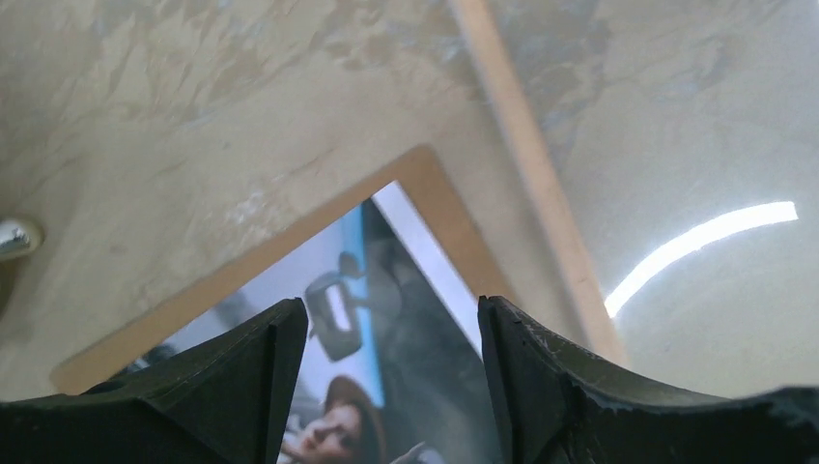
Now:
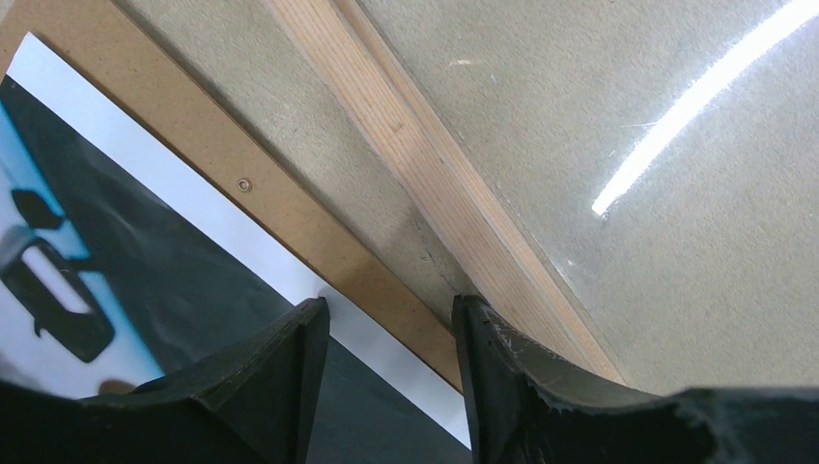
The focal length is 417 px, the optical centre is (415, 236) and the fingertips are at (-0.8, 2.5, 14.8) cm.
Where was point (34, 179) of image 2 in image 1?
[358, 249]
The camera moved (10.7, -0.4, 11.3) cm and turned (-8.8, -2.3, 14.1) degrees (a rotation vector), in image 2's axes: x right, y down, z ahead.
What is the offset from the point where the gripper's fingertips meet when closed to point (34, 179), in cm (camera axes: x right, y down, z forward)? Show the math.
Same point in image 1: (358, 249)
Lens distortion: small
With the camera's turn undone = (358, 249) rotated by (8.8, 2.3, -14.1) degrees = (372, 197)
Disparity in x = 372 − 34 = 338 px
Pixels from centre = 372 − 415 = -43 px
Depth = (focal length × move right − pixels from centre × move ahead) / disparity = (417 × 10.7 − (-43) × 11.3) / 338 = (4461.9 − (-485.9)) / 338 = 4947.8 / 338 = 14.6 cm
Right of the camera ≈ -13.6 cm
Down from the camera ≈ -2.0 cm
From the fingertips = (right, down, depth) − fingertips = (-13.6, -2.0, 14.6) − (-0.8, 2.5, 14.8) = (-12.8, -4.5, -0.2) cm
Would closing now pinch that exact spot? no
